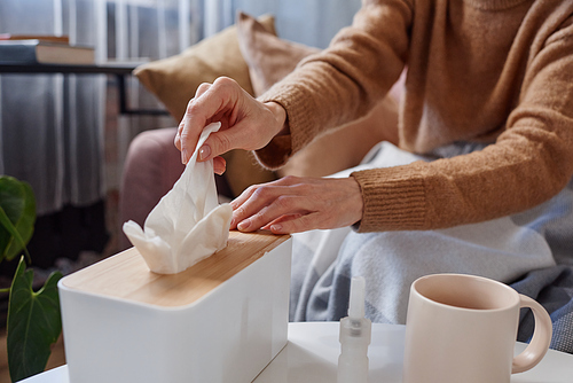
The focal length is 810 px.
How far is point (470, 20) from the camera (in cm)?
118.2
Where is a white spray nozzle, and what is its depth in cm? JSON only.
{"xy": [356, 297], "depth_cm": 67.7}
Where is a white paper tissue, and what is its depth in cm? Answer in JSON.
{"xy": [185, 220], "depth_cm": 72.5}
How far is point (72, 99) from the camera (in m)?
1.892
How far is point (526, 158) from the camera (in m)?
0.984
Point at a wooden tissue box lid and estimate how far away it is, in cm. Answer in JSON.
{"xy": [179, 284], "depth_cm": 66.1}
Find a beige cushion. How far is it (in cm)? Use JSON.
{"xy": [326, 146], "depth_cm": 157.0}
